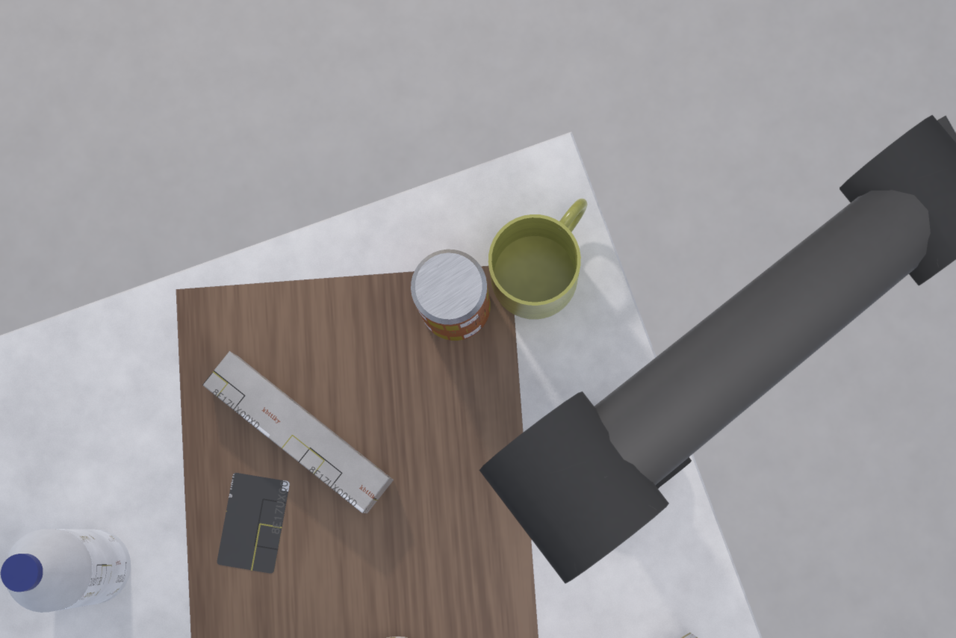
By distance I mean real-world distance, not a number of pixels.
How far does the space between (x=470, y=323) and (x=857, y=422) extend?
100.4 centimetres

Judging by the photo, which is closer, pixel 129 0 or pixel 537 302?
pixel 537 302

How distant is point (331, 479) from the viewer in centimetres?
137.4

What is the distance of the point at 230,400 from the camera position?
1.387m

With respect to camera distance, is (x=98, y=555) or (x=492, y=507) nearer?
(x=98, y=555)

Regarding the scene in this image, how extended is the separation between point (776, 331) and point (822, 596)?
1.369 m

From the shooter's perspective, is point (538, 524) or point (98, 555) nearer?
point (538, 524)

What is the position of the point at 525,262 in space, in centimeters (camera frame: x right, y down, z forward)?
(4.5, -5.3, 143.6)

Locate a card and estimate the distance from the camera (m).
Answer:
[253,523], 1.414 m

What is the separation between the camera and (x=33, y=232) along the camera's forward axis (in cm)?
225.1

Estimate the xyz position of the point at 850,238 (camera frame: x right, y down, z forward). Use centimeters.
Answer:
(21.8, -4.7, 89.4)

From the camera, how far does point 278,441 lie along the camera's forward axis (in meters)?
1.380

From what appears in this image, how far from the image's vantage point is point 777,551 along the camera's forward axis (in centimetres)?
215.1

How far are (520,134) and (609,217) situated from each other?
0.593 ft

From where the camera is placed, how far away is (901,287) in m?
2.196

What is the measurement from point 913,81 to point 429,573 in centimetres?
122.5

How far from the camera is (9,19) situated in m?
2.297

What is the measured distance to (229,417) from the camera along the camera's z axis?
142.9 cm

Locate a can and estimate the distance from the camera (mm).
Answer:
(451, 294), 1314 mm
